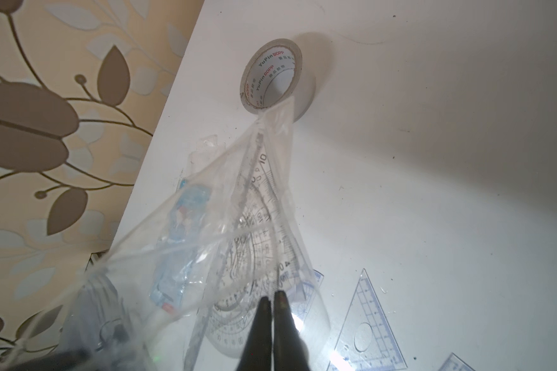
how far left or right do the fingers have to go to be in line with the tape roll located at [277, 77]
Probably 0.010 metres to the right.

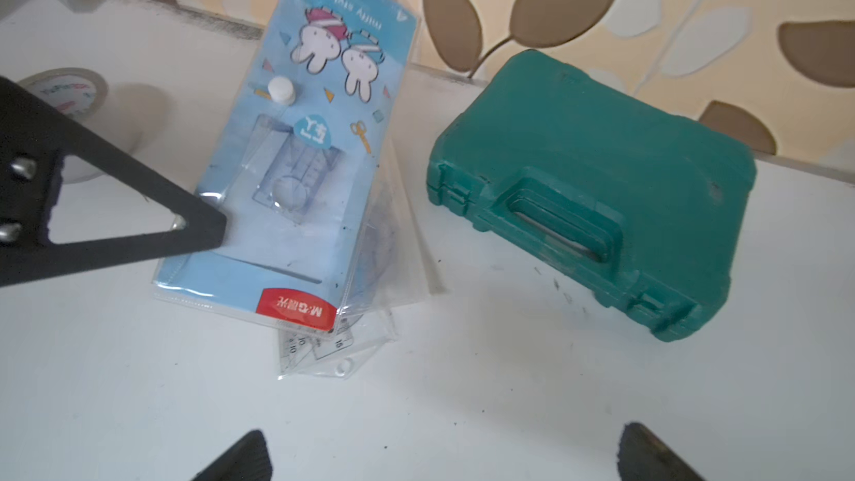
how far left or right do the fingers have to go to be in line with the blue cartoon card located at [290, 174]
Probably 0.084 metres to the left.

